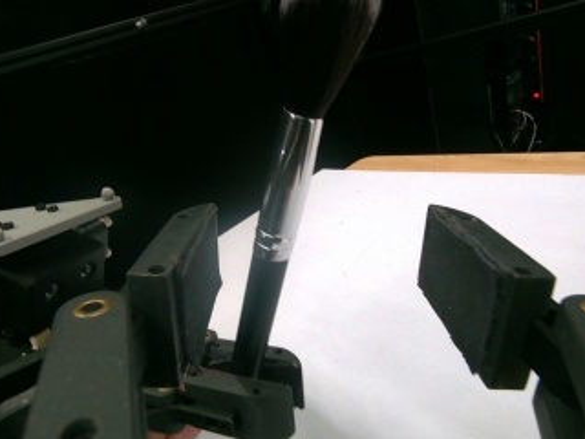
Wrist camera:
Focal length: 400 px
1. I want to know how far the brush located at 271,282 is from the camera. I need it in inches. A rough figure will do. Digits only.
5
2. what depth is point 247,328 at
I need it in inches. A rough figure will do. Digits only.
5
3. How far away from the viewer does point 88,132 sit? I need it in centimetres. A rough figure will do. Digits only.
99
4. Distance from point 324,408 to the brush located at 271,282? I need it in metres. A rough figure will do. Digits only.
0.15
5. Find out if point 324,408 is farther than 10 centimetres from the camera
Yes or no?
Yes
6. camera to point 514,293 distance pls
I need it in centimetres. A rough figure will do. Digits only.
7
